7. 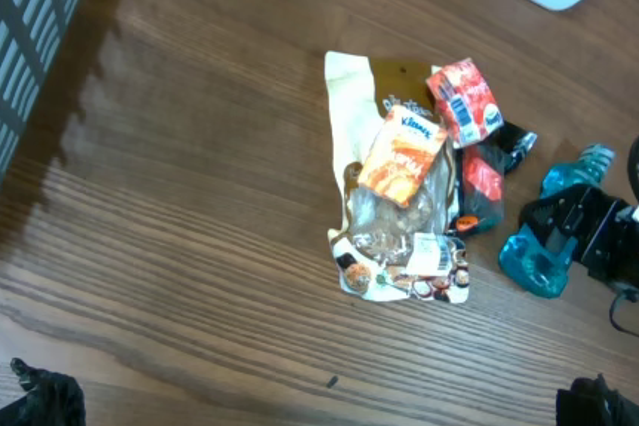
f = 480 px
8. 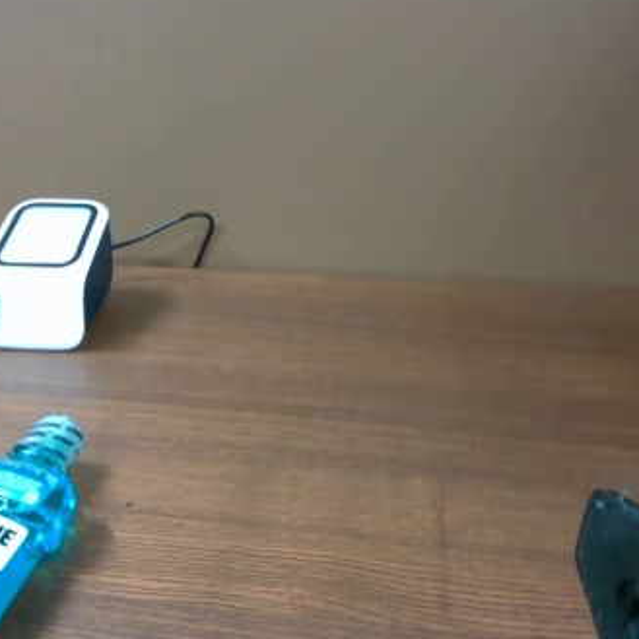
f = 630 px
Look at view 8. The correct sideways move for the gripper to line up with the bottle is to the left.
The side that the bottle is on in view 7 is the right.
